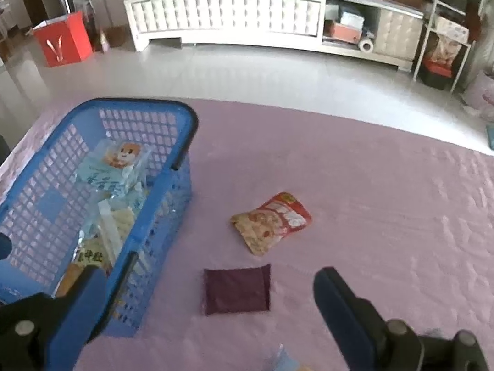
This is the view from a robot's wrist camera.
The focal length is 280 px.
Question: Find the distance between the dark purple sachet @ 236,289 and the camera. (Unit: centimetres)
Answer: 28.1 centimetres.

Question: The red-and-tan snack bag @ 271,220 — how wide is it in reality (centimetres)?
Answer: 4.8 centimetres.

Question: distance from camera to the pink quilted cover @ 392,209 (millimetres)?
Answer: 317 millimetres.

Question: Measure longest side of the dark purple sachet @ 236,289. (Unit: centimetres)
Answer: 7.0 centimetres.

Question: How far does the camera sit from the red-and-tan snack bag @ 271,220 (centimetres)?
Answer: 32.0 centimetres.

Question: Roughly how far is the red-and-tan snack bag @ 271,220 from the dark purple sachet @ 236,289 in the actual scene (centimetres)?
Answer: 9.0 centimetres.

